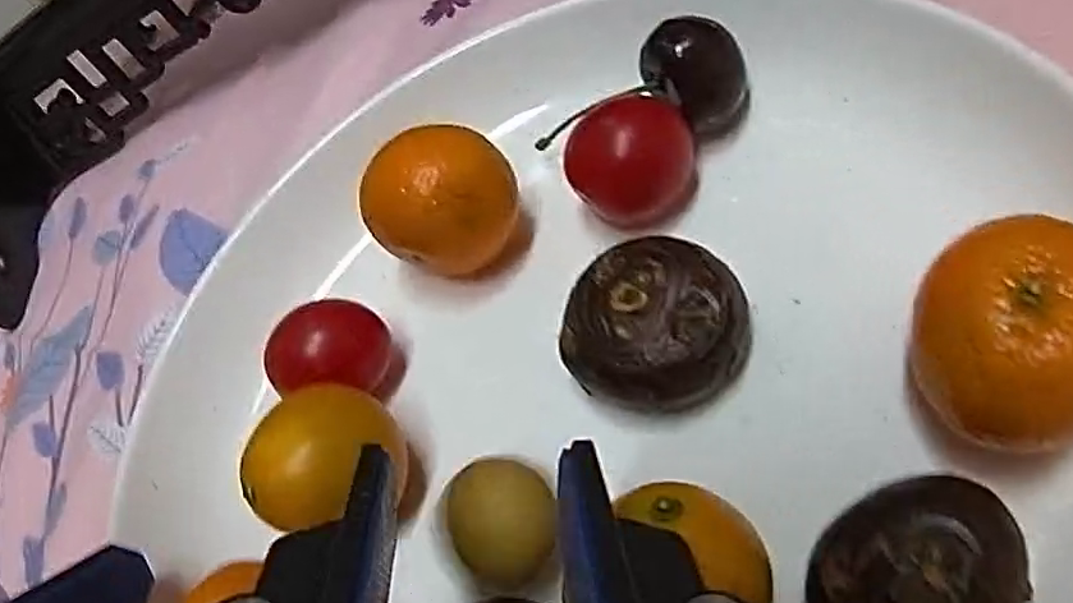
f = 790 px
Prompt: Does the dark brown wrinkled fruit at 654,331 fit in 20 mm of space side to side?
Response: no

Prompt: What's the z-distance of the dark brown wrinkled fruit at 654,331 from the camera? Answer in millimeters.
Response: 156 mm

